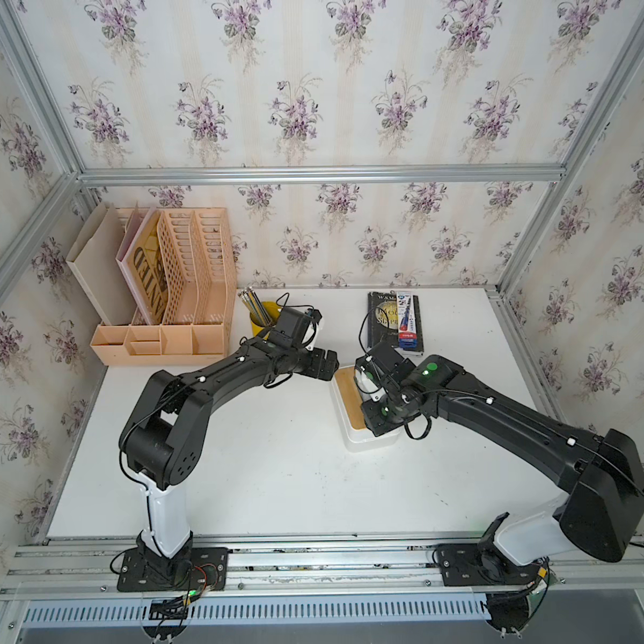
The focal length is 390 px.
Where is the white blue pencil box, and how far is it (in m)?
(407, 305), 1.144 m
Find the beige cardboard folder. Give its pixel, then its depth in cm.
(92, 255), 87.3 cm
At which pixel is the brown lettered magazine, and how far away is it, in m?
(145, 254), 0.954 m
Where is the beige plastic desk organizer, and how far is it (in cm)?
(182, 261), 117.0 cm
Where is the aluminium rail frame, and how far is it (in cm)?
(599, 590), 76.3 cm
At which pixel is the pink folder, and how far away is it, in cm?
(138, 218), 103.7 cm
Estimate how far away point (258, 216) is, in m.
1.09
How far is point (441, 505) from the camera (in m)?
0.83
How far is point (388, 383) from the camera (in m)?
0.64
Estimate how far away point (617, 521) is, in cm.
41.7
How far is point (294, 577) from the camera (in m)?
0.74
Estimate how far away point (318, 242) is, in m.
1.16
